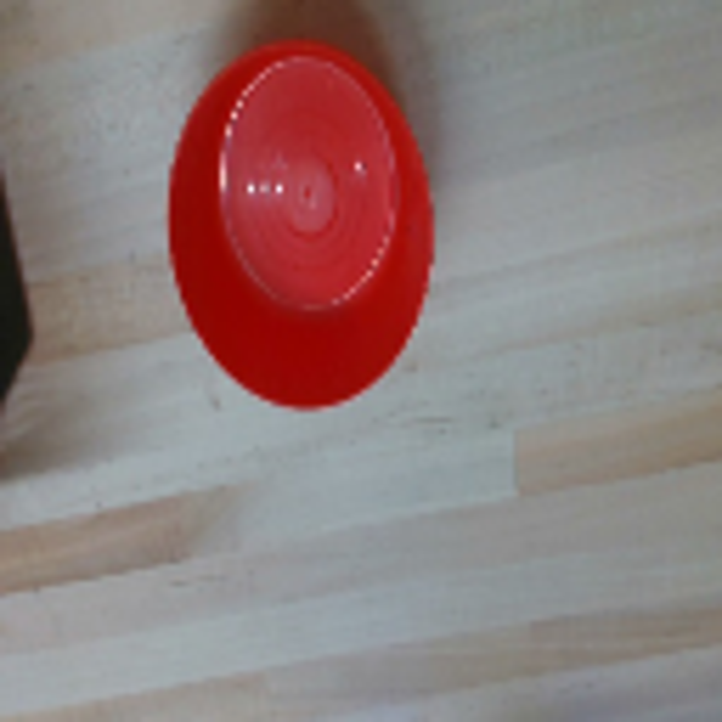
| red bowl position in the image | (x=301, y=222) |
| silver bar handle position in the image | no silver bar handle in view |
